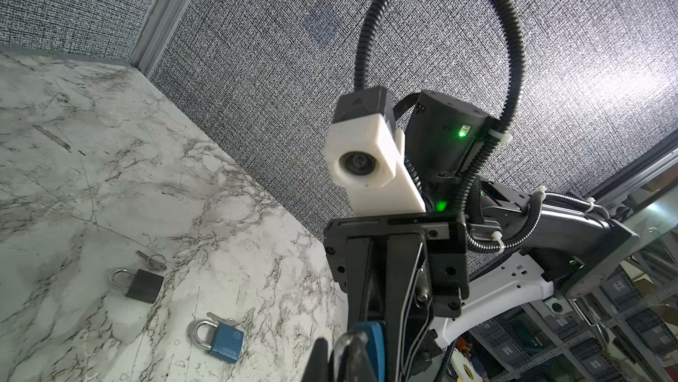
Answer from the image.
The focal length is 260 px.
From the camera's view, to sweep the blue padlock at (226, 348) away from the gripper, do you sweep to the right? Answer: No.
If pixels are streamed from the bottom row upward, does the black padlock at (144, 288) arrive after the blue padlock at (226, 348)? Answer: Yes.
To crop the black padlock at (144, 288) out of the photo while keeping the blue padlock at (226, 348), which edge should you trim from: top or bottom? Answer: Top.
